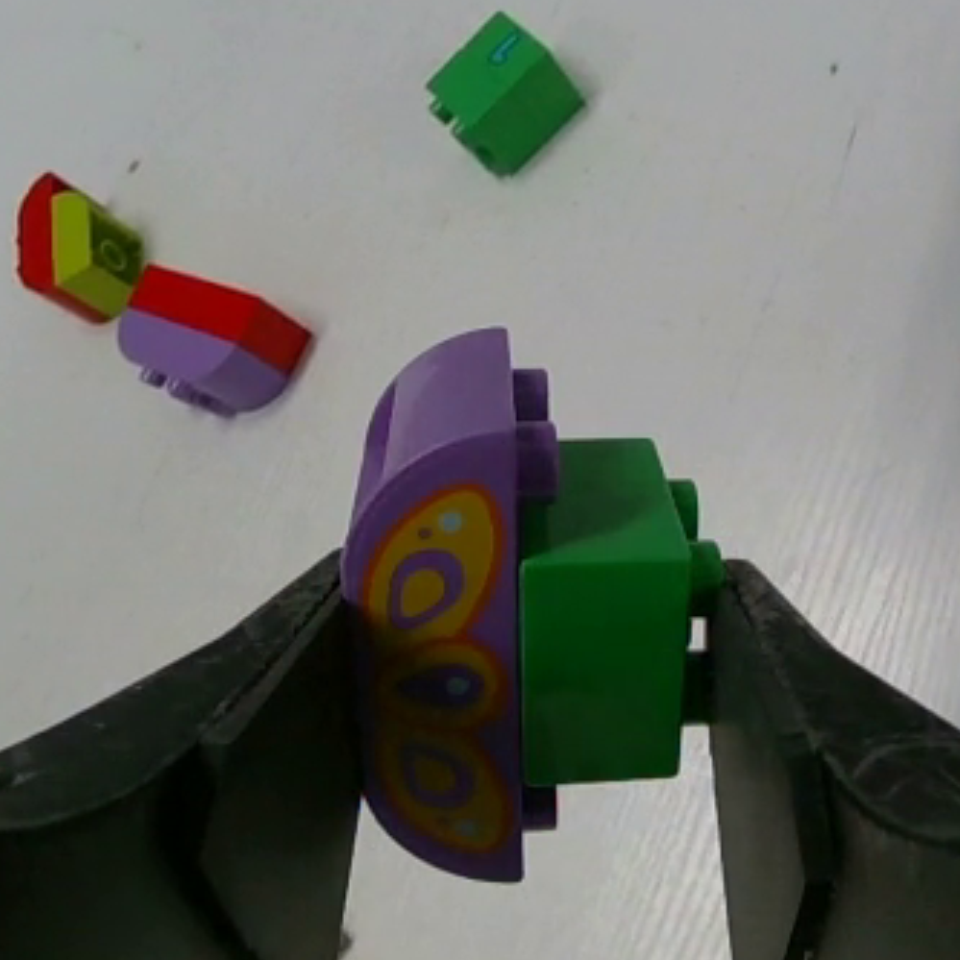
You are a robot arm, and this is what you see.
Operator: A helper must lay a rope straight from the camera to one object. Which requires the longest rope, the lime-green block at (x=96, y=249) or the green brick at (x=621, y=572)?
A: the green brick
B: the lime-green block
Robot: B
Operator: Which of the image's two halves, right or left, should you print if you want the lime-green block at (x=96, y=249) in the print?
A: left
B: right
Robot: A
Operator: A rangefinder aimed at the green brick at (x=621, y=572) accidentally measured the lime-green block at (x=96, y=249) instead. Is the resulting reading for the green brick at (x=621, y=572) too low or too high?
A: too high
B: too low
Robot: A
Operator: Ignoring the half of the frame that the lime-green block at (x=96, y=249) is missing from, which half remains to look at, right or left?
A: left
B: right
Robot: A
